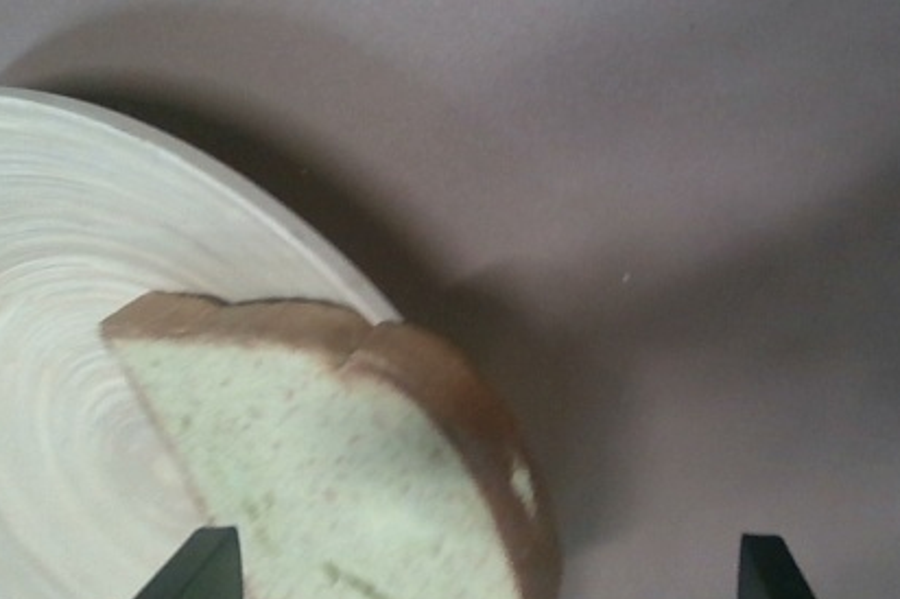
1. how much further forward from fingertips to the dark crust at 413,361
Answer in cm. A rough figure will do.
4 cm
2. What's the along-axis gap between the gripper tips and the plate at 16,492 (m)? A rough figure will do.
0.17 m
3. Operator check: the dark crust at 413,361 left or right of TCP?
Left
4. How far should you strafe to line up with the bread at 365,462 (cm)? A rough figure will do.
4 cm left
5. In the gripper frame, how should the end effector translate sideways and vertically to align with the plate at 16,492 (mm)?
205 mm left / 60 mm down
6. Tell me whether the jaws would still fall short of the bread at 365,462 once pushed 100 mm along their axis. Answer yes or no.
No
